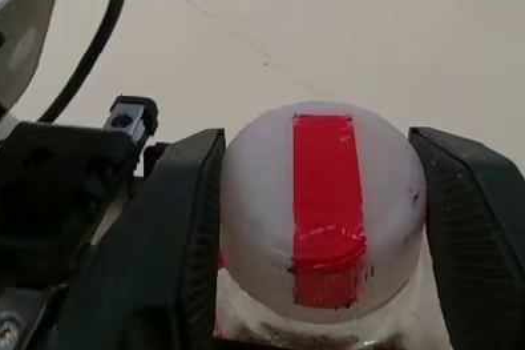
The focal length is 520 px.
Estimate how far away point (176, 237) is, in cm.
6.7
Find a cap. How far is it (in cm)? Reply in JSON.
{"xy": [322, 202], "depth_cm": 8.4}
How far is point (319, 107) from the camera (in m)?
0.100
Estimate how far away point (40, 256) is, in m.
0.109
